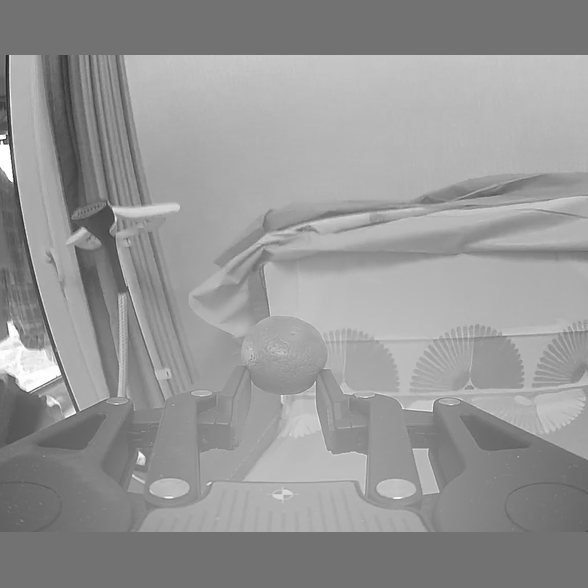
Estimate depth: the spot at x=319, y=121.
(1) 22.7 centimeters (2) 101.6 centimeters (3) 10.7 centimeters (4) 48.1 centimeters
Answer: (2)
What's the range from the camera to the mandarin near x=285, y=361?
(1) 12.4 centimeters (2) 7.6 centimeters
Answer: (1)
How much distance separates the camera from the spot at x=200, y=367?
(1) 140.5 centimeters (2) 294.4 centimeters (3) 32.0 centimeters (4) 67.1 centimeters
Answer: (1)
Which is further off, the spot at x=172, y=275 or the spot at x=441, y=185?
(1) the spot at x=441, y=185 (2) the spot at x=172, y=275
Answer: (2)
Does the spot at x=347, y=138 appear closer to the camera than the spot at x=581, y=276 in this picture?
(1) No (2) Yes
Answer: (1)
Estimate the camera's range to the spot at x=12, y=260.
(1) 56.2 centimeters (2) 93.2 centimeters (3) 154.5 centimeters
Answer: (3)
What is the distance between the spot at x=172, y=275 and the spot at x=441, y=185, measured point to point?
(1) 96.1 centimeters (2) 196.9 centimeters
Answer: (1)
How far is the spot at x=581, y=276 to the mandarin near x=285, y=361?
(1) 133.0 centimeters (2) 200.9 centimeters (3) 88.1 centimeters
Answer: (3)
